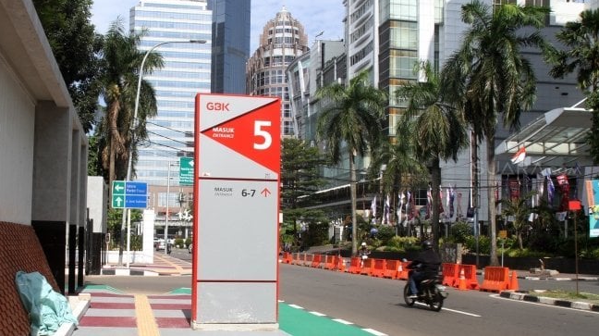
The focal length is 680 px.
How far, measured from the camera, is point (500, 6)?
110ft

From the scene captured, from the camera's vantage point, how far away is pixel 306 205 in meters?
78.0

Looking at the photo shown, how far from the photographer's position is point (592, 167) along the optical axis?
142ft

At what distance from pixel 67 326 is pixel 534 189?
1775 inches

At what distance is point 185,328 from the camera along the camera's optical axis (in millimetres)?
11081

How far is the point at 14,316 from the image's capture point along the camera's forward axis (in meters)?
8.42

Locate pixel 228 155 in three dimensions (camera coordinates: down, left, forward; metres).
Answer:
(-0.20, 1.16, 11.08)

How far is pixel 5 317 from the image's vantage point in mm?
7968

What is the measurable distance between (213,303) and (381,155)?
53769mm

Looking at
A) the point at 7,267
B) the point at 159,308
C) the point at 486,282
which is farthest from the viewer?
the point at 486,282

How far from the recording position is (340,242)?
6856 cm

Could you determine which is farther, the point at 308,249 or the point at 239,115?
the point at 308,249

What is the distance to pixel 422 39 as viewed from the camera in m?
78.0

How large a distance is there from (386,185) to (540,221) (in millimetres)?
21732

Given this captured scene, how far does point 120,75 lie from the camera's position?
41.6 m

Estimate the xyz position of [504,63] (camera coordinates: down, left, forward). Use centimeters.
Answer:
(-506, -992, 3271)

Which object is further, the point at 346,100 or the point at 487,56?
the point at 346,100

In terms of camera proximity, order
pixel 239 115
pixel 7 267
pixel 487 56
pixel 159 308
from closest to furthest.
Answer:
pixel 7 267 < pixel 239 115 < pixel 159 308 < pixel 487 56

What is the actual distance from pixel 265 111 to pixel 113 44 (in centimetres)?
3180

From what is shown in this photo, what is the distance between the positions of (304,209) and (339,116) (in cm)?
2668

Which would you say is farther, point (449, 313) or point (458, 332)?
point (449, 313)

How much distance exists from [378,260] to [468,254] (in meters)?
12.9

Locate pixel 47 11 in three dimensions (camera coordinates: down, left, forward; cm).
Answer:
(-470, 757, 2031)
